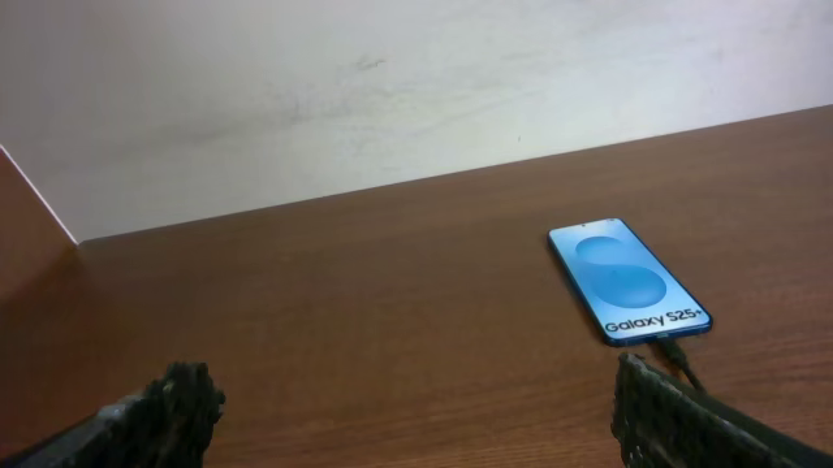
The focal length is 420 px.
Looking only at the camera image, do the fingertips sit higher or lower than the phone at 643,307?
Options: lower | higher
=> lower
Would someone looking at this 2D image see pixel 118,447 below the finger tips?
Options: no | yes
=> yes
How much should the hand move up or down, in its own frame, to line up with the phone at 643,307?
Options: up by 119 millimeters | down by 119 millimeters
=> down by 119 millimeters
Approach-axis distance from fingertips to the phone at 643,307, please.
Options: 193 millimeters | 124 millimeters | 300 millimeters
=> 193 millimeters
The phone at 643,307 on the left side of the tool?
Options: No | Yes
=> No
